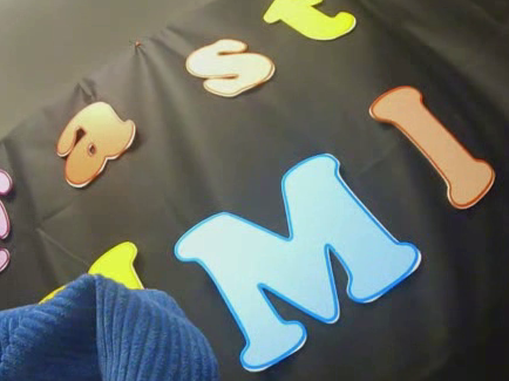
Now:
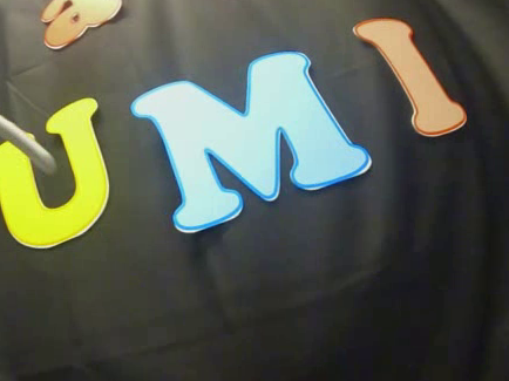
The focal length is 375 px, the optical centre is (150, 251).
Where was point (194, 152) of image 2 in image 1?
[248, 290]
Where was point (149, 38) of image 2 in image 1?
[172, 163]
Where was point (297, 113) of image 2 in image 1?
[339, 223]
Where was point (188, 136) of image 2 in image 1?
[239, 274]
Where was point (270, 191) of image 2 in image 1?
[331, 314]
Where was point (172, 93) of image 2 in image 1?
[213, 228]
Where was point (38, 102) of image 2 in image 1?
[74, 250]
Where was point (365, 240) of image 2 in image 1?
[432, 336]
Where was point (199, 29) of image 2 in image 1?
[221, 146]
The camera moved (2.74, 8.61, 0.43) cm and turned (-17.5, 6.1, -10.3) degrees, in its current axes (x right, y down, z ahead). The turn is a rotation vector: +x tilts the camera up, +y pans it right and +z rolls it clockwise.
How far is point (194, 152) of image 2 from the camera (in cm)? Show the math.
Match in image 1: (248, 290)
Lens distortion: too large to triangulate
Depth by eye ~ 59.9 cm
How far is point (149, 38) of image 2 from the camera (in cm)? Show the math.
Match in image 1: (172, 163)
Lens distortion: too large to triangulate
Depth by eye ~ 67.5 cm
